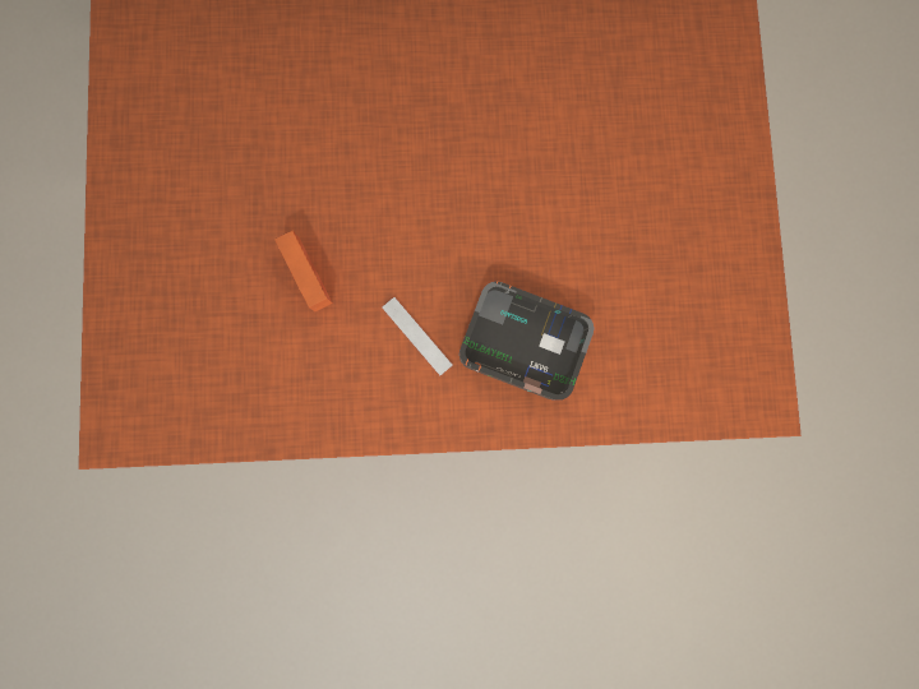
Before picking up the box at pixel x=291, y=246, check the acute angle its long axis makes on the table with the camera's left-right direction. 62°
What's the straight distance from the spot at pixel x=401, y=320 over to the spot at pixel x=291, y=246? 19 centimeters
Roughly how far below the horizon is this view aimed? 84°
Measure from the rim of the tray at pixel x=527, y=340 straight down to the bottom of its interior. 3 centimeters
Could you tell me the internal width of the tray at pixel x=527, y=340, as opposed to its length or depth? 12 centimeters
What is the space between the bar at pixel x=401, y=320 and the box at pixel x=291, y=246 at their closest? 7 centimeters
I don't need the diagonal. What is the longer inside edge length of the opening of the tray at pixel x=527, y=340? 16 centimeters
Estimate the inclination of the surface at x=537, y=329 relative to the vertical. 90°
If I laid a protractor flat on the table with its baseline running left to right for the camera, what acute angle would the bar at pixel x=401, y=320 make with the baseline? 49°
